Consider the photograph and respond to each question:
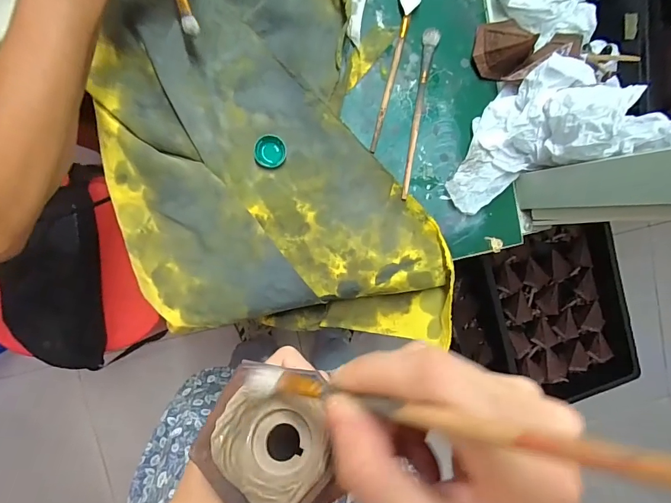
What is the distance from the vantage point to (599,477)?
1.406 meters

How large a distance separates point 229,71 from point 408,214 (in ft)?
0.778

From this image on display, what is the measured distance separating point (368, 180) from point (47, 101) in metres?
0.285

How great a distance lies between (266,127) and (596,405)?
5.326 feet

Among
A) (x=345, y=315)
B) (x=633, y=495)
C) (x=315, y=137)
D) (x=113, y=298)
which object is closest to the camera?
(x=315, y=137)

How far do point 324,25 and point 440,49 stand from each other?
12.7 centimetres

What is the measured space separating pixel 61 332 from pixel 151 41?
0.449 meters

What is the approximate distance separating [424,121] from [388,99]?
1.82 inches

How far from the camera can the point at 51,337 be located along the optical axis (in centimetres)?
59.9

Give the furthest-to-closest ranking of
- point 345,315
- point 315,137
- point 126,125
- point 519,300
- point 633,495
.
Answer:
point 633,495
point 519,300
point 345,315
point 315,137
point 126,125

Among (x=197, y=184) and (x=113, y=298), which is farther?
(x=113, y=298)

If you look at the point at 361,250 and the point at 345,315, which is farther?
the point at 345,315

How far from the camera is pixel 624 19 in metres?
0.435

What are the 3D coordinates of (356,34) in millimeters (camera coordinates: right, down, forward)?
(22, -225, 425)

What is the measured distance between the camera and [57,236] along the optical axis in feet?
1.912

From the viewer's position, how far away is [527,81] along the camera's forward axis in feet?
1.353

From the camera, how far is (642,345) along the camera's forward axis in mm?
1340

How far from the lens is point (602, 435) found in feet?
4.942

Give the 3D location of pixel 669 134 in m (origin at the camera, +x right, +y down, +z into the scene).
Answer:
(0.299, -0.105, 0.367)

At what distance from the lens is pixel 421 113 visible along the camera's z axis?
44.2 cm

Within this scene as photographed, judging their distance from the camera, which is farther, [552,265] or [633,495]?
[633,495]

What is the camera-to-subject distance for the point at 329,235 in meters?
0.446

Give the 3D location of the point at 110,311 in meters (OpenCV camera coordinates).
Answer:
(-0.365, 0.098, 0.666)
